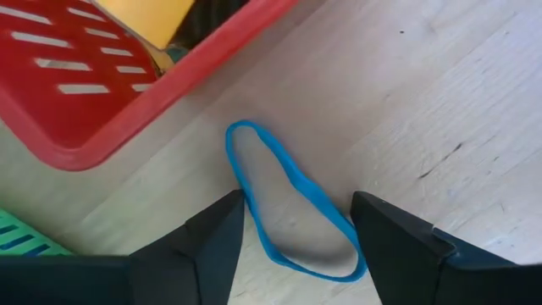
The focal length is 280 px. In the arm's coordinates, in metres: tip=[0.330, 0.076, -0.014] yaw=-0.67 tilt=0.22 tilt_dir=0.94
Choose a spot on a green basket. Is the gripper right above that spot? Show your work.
Green basket: at (23, 241)
Spot straight below the gripper: (298, 203)
Offset right in the image ≈ -0.103 m
Offset up in the image ≈ -0.012 m
Image right, in the arm's axes = (cos(yaw), sin(yaw)) = (cos(-0.67), sin(-0.67)) = (0.784, -0.621)
Image up, in the arm's axes = (-sin(yaw), cos(yaw)) = (0.621, 0.784)
Move = offset right × image right + offset up × image up = -0.103 × (0.784, -0.621) + (-0.012) × (0.621, 0.784) = (-0.088, 0.055) m
Target = tip + move = (0.330, 0.076) + (-0.088, 0.055) = (0.242, 0.131) m
Length of the move = √((-0.088)² + 0.055²) = 0.104 m
Lined up (within 0.02 m)? 0.104 ≥ 0.02, so no
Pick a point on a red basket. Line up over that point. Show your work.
Red basket: at (69, 126)
Spot straight below the gripper: (298, 203)
Offset right in the image ≈ -0.047 m
Offset up in the image ≈ 0.032 m
Image right, in the arm's axes = (cos(yaw), sin(yaw)) = (cos(-0.67), sin(-0.67)) = (0.784, -0.621)
Image up, in the arm's axes = (-sin(yaw), cos(yaw)) = (0.621, 0.784)
Move = offset right × image right + offset up × image up = -0.047 × (0.784, -0.621) + 0.032 × (0.621, 0.784) = (-0.017, 0.054) m
Target = tip + move = (0.330, 0.076) + (-0.017, 0.054) = (0.313, 0.130) m
Length of the move = √((-0.017)² + 0.054²) = 0.057 m
Already lined up (within 0.02 m)? 0.057 ≥ 0.02, so no
